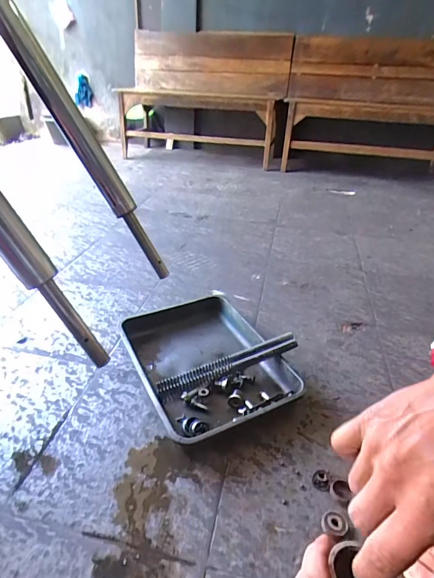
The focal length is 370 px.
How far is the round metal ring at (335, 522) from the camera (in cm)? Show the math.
Edges: (321, 524), (348, 524)
Actual size: about 3.8 cm
Size in the image = 348 - 321 = 27 px
Distance = focal length * actual size / size in the image = 370 * 3.8 / 27 = 52.1 cm
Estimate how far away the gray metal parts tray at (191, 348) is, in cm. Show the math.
Edges: (154, 408), (283, 352)
Actual size: about 29.2 cm
Size in the image = sqrt((283 - 154)^2 + (408 - 352)^2) = 141 px
Distance = focal length * actual size / size in the image = 370 * 29.2 / 141 = 76.6 cm
